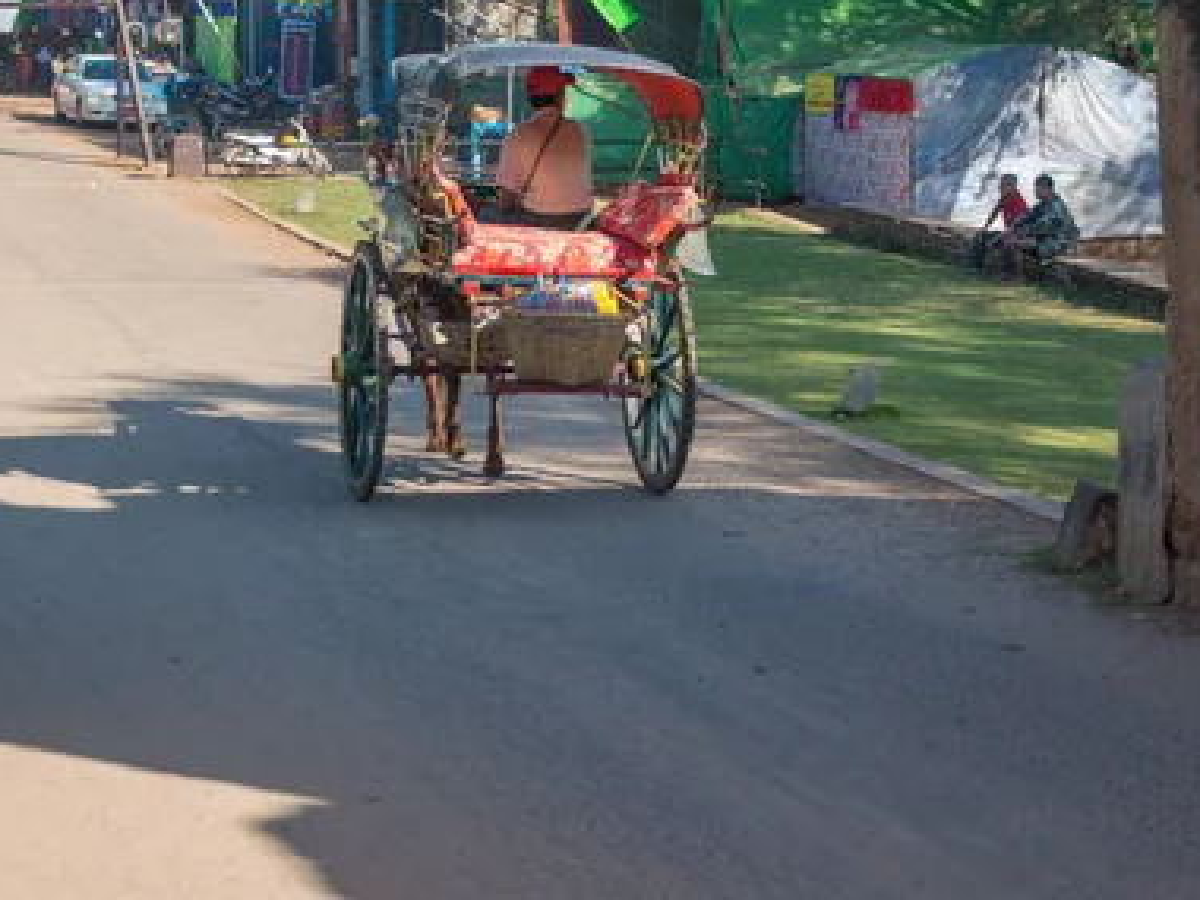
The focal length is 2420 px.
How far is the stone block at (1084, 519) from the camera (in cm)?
1028.9
